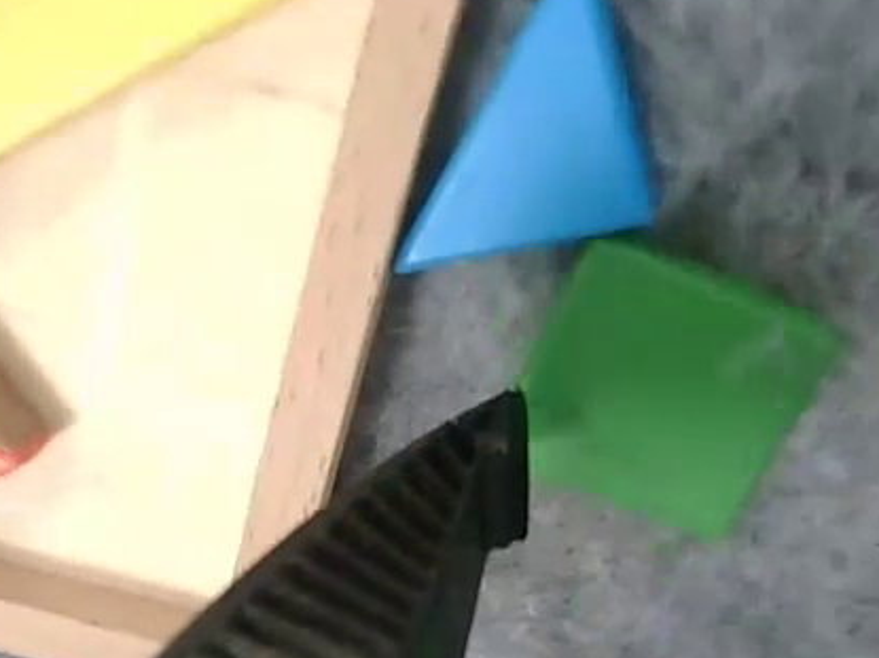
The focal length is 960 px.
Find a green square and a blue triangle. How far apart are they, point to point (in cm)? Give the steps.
Green square: at (676, 384), depth: about 12.4 cm
Blue triangle: at (539, 157), depth: about 11.4 cm
Difference across the image: about 3.3 cm
Depth difference = 12.4 - 11.4 = 1.0 cm
Total distance = sqrt(difference across the image^2 + depth difference^2) = sqrt(3.3^2 + 1.0^2) = 3.4 cm
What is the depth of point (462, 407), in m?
0.136
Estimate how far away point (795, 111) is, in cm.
12.0
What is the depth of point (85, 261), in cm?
12.7
